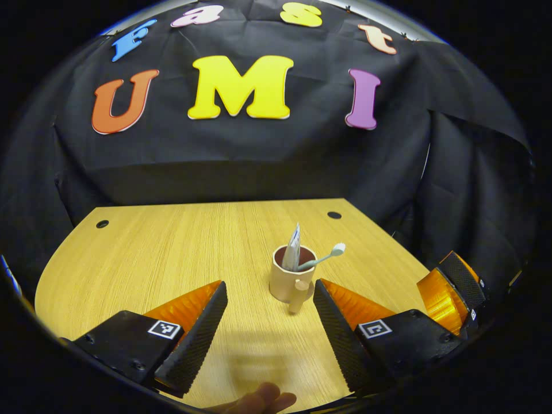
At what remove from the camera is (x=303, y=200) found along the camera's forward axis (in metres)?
0.68

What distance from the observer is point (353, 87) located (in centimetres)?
44.0

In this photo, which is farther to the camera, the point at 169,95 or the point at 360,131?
the point at 360,131

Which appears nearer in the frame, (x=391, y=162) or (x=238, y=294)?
(x=238, y=294)

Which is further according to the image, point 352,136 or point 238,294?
point 352,136

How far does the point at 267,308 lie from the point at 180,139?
566 mm

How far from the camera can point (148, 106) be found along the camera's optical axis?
0.39 m

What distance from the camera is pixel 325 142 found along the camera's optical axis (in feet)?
1.87

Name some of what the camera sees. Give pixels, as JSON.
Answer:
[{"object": "cup", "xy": [291, 282]}]

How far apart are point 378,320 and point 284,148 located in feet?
1.87

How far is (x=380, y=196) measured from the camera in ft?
2.30

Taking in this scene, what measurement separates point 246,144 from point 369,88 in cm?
48.2

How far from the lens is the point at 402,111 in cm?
49.9

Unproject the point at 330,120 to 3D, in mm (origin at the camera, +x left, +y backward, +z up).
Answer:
(-178, -522, 321)

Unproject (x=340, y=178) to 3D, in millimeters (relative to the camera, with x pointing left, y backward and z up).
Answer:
(-243, -662, 123)

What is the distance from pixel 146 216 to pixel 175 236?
176 millimetres

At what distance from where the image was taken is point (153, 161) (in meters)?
0.49

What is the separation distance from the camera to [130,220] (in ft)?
1.55
